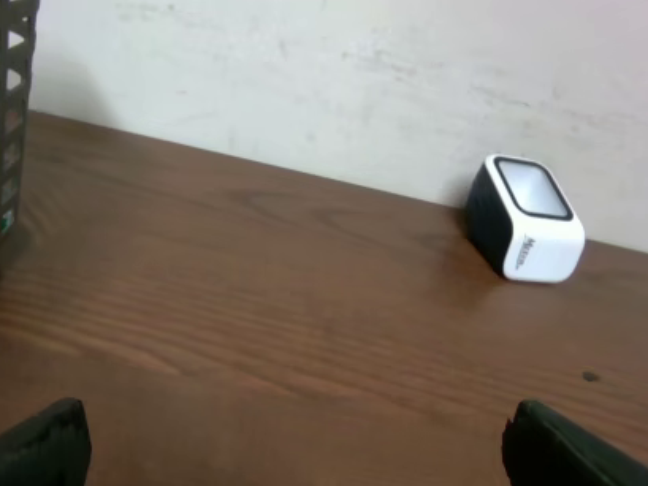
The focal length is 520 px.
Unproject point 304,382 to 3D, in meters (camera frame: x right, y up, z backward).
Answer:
(-0.013, -0.090, -0.331)

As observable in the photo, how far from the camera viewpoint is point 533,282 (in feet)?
1.747

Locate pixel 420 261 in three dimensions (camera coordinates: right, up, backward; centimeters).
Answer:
(9.3, -1.9, -50.7)

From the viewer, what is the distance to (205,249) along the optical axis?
0.430m

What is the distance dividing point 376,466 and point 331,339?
0.103 metres

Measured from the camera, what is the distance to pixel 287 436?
0.293m

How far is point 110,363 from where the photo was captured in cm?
30.2

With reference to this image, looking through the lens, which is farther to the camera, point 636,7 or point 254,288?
point 636,7

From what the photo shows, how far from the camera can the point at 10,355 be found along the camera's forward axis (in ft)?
0.939

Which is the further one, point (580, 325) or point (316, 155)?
point (316, 155)

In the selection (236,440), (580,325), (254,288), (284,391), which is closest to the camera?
(236,440)

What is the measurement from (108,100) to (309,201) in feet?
0.858

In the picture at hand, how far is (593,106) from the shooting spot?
1.935 feet

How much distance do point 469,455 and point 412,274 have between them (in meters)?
0.193

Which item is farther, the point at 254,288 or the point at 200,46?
the point at 200,46

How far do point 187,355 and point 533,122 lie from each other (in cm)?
47.2

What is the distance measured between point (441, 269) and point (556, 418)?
42.7 centimetres

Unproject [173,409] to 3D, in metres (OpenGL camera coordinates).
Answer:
(-0.086, -0.095, -0.287)

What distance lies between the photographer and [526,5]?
1.760 feet

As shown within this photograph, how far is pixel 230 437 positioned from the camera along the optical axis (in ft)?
0.923

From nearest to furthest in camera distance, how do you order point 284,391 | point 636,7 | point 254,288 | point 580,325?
point 284,391 → point 254,288 → point 580,325 → point 636,7

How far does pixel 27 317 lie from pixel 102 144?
0.283 meters

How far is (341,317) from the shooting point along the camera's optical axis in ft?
1.313
